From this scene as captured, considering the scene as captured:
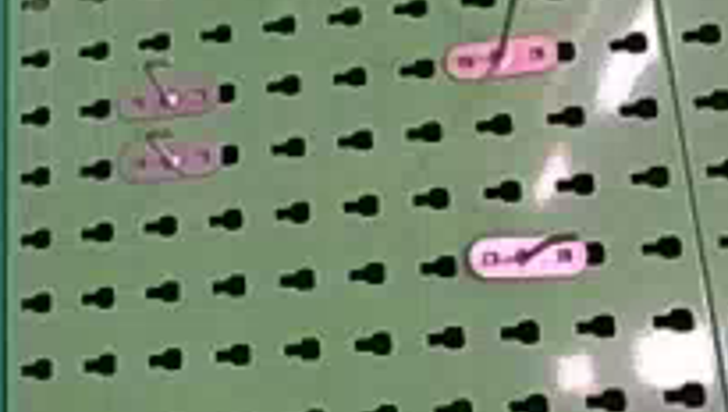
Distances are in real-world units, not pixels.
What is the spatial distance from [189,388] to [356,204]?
0.612ft

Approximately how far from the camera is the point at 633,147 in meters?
0.580

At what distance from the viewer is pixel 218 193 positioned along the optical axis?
58.1cm

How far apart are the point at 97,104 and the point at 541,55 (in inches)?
13.61

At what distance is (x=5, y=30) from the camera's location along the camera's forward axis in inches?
23.96

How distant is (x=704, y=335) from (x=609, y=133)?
156 millimetres

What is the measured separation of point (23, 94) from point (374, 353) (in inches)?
13.90

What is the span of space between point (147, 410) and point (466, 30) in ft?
1.223

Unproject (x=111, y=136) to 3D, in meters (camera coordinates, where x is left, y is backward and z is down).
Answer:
(0.201, -0.596, -0.055)

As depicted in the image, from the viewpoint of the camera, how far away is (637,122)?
0.583 meters

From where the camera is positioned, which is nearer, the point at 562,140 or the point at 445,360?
the point at 445,360

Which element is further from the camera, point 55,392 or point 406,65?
point 406,65

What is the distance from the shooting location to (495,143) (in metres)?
0.583

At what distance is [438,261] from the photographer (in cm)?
57.3

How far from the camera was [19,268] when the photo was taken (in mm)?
570

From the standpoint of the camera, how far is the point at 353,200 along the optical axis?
576 mm

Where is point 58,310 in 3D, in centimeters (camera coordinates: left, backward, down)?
(23.4, -55.9, 8.0)

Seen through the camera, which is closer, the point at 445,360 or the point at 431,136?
the point at 445,360

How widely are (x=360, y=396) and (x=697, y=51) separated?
13.72 inches

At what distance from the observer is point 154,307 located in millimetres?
557

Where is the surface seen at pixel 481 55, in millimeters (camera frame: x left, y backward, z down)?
(-85, -603, -112)
